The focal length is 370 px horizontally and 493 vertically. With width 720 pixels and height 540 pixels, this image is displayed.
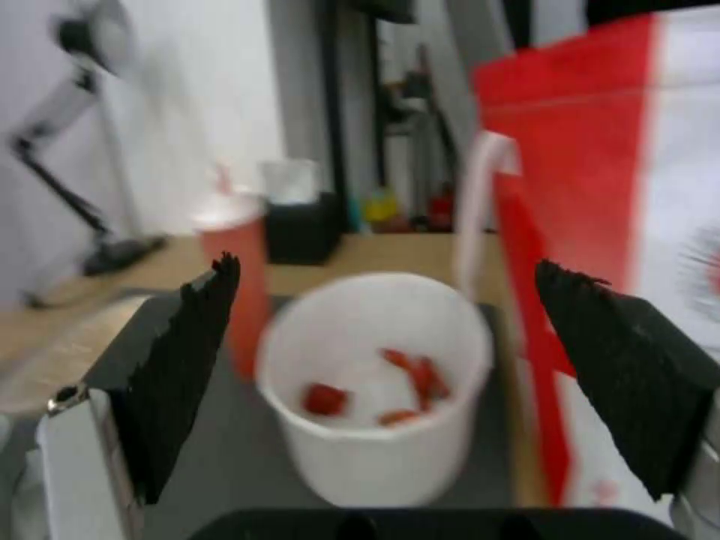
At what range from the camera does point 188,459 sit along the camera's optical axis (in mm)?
417

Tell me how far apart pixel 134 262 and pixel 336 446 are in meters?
0.828

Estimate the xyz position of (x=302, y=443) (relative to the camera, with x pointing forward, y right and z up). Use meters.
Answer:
(0.318, -0.051, -0.114)

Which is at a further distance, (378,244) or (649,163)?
(378,244)

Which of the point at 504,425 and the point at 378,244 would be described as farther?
the point at 378,244

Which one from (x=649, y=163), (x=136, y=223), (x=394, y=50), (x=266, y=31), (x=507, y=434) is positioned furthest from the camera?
(x=394, y=50)

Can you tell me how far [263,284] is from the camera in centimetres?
47.6

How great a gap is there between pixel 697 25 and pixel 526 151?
93 mm

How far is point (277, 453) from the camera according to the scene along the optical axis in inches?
16.10

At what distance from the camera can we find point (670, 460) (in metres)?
0.077

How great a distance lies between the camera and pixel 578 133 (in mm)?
210

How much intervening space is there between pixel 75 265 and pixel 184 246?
49.5 centimetres

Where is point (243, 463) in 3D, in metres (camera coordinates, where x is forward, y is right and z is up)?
(0.403, -0.130, -0.162)

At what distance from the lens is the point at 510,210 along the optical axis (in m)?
0.268

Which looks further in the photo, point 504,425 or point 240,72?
point 240,72

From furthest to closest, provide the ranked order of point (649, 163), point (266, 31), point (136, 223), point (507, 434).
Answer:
point (136, 223) → point (266, 31) → point (507, 434) → point (649, 163)

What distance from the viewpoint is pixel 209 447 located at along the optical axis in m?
0.427

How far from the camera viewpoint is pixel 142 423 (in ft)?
0.247

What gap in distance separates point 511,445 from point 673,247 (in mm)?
249

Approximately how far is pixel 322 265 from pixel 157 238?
50.6 centimetres

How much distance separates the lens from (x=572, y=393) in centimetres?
24.3

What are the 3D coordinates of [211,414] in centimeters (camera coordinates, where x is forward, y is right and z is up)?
(46.8, -19.3, -14.0)

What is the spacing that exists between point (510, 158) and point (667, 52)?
9.7 centimetres
